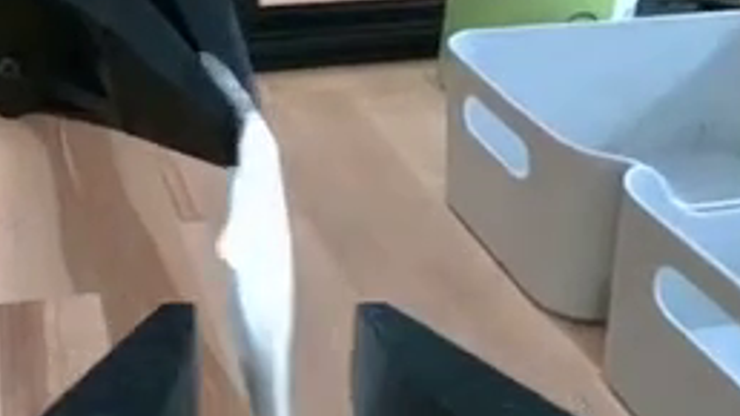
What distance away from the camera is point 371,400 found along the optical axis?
0.317ft

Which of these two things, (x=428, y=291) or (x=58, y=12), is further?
(x=428, y=291)

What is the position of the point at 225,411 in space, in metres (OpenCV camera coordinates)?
(-0.053, 0.074, 0.338)

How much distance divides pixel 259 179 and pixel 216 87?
3.2cm

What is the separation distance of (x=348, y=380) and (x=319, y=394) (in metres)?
0.015

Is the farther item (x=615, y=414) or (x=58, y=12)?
(x=615, y=414)

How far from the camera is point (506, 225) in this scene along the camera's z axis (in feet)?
1.403

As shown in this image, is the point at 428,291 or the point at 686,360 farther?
the point at 428,291

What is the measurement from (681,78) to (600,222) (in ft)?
0.610

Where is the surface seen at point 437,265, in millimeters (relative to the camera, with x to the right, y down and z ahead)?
(28, 26, 436)

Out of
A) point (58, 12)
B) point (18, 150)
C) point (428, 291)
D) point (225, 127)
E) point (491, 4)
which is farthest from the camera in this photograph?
point (491, 4)

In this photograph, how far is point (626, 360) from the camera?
1.184 ft

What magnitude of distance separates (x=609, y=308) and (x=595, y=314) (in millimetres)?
31

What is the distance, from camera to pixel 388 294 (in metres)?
0.414

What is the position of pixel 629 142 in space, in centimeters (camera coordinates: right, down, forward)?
(13.4, -3.6, 52.5)

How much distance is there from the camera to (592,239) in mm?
377

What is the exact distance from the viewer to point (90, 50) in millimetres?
184

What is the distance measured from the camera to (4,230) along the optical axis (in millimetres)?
423

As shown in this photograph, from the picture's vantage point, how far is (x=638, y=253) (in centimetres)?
34.1

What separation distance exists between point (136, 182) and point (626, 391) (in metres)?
0.252

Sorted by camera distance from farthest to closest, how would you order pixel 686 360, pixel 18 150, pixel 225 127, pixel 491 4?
pixel 491 4, pixel 18 150, pixel 686 360, pixel 225 127

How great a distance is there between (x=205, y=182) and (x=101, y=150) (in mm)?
68

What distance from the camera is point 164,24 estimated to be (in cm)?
17.6
